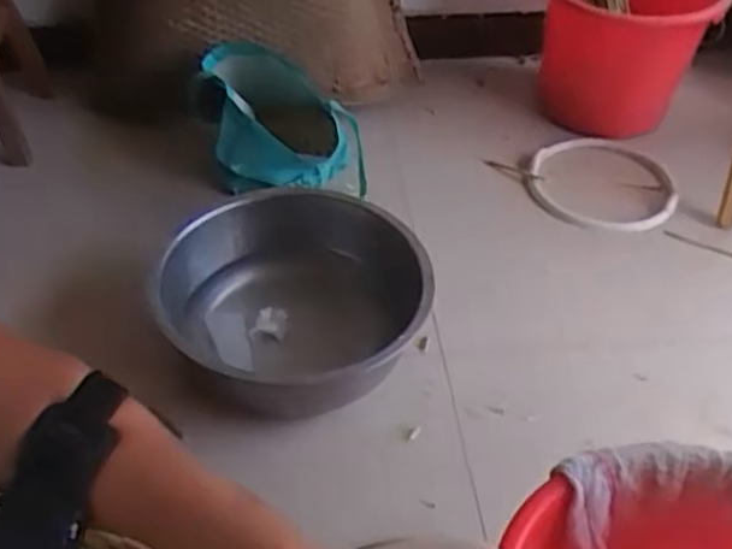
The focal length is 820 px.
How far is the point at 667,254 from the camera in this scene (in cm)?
139.4

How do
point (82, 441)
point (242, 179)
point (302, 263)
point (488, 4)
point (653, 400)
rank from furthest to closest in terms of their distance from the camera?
point (488, 4) → point (242, 179) → point (302, 263) → point (653, 400) → point (82, 441)

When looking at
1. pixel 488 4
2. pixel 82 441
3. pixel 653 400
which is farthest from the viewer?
pixel 488 4

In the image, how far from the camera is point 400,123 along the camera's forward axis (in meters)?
1.660

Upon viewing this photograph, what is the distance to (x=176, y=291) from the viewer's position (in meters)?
1.220

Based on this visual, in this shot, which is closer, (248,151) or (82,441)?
(82,441)

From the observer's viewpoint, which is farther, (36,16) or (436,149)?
(36,16)

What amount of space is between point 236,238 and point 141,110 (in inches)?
27.18

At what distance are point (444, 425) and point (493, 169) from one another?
62.4 centimetres

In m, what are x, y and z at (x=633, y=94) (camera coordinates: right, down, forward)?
(0.539, -0.363, 1.686)

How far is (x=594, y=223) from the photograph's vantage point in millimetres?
1498

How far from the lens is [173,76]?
1724 millimetres

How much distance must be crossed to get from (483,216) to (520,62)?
533 millimetres

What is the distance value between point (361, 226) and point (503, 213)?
1.021 feet

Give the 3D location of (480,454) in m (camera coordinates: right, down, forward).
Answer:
(0.166, 0.260, 1.199)

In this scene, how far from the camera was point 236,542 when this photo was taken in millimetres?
374

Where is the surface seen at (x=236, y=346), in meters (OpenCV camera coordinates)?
(-0.202, 0.112, 1.272)

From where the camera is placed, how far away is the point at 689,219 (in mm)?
1448

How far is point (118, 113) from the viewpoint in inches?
73.05

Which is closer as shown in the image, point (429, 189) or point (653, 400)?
point (653, 400)

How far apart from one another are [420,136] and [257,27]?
398 millimetres

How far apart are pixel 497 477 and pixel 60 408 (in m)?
0.916

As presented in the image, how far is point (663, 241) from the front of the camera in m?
1.432
